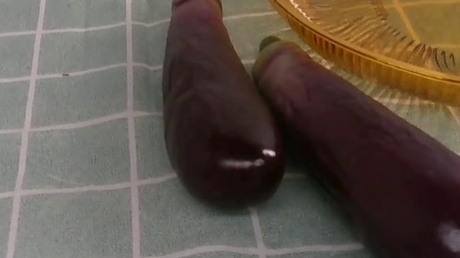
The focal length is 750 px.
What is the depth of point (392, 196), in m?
0.242
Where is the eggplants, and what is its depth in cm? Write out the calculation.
Position in the image: (218, 104)
Opposite edges: (163, 112), (249, 74)
Size in the image = sqrt((249 - 163)^2 + (112 - 74)^2) = 94 px
Physical size ≈ 3.6 cm
Depth = focal length * physical size / size in the image = 750 * 3.6 / 94 = 28.7 cm
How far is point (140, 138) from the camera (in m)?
0.316
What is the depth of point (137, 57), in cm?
35.9
